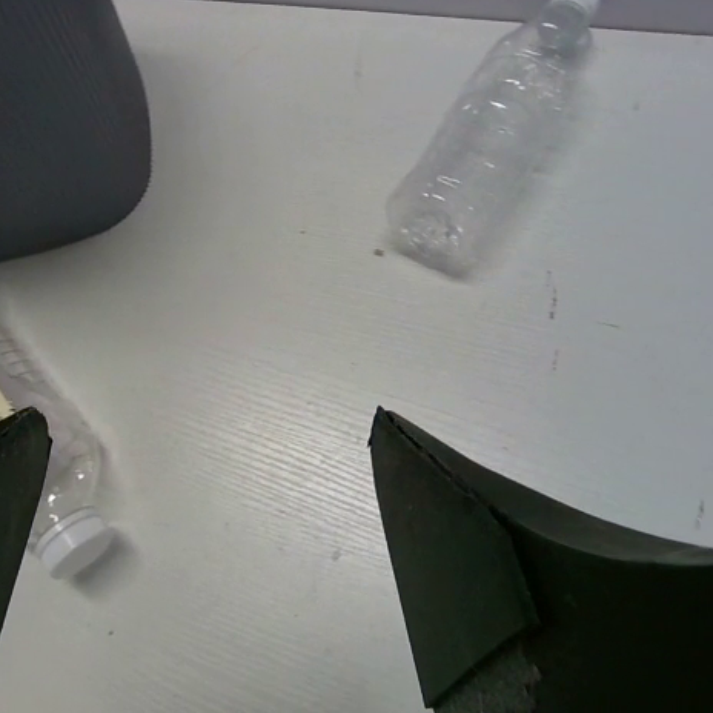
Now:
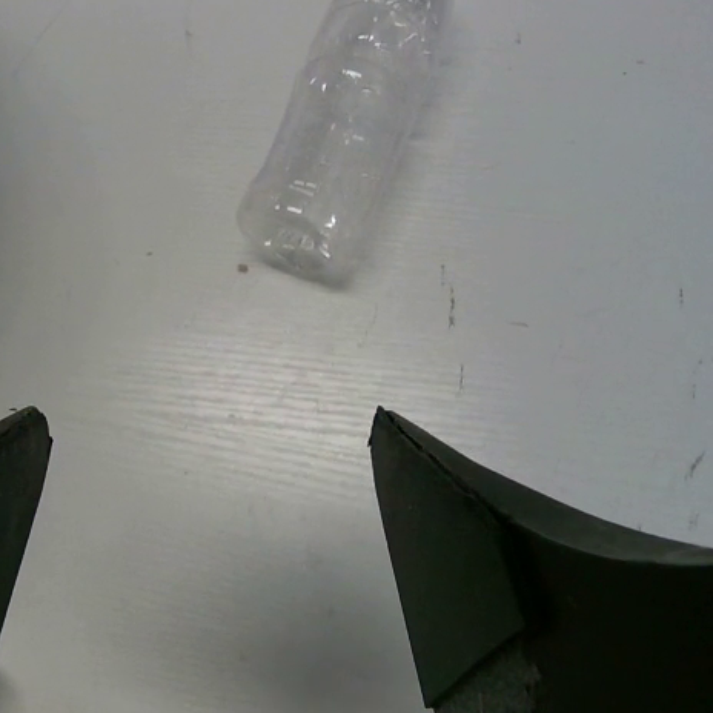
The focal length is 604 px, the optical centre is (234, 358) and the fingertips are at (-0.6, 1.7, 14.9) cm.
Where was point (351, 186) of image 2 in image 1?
[480, 199]
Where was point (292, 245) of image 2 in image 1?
[426, 235]
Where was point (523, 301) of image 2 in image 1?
[615, 309]
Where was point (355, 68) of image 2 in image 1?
[501, 101]
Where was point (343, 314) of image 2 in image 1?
[457, 300]
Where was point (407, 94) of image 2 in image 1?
[539, 133]
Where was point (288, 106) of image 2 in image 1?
[438, 128]
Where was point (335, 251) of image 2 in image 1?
[463, 242]
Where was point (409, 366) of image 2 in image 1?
[507, 350]
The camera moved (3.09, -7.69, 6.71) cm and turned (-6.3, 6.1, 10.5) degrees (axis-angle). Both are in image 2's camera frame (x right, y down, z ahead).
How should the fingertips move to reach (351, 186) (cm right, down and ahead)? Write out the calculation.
Same point in image 1: (480, 199)
Lens distortion: small
Corrected for the turn = (480, 199) rotated by (6.3, -6.1, -10.5) degrees = (377, 96)
Parallax in y = 96 - 186 = -90 px
Pixels from centre = 96 - 358 = -262 px
Depth = (focal length · move down - pixels from centre · move ahead) / parallax = (604 · (-7.69) - (-262) · 6.71) / (-90) = (-4644.76 - (-1758.02)) / (-90) = -2886.74 / (-90) = 32.1 cm
Right of the camera = (x - centre x) · depth / focal length = (351 - 234) · 32.1 / 604 = 6.2 cm
Down from the camera = (y - centre y) · depth / focal length = (186 - 358) · 32.1 / 604 = -9.1 cm
From the fingertips = (right, down, depth) - fingertips = (6.2, -9.1, 32.1) - (-0.6, 1.7, 14.9) = (6.8, -10.8, 17.2) cm
If I closed now, would that point be between the fingertips? no
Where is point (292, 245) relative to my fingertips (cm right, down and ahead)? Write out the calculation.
Same point in image 1: (426, 235)
Lens distortion: small
Corrected for the turn = (426, 235) rotated by (6.3, -6.1, -10.5) degrees = (331, 141)
Parallax in y = 141 - 245 = -104 px
Pixels from centre = 141 - 358 = -217 px
Depth = (focal length · move down - pixels from centre · move ahead) / parallax = (604 · (-7.69) - (-217) · 6.71) / (-104) = (-4644.76 - (-1456.07)) / (-104) = -3188.69 / (-104) = 30.7 cm
Right of the camera = (x - centre x) · depth / focal length = (292 - 234) · 30.7 / 604 = 2.9 cm
Down from the camera = (y - centre y) · depth / focal length = (245 - 358) · 30.7 / 604 = -5.7 cm
From the fingertips = (right, down, depth) - fingertips = (2.9, -5.7, 30.7) - (-0.6, 1.7, 14.9) = (3.5, -7.4, 15.8) cm
If I closed now, would that point be between the fingertips? no
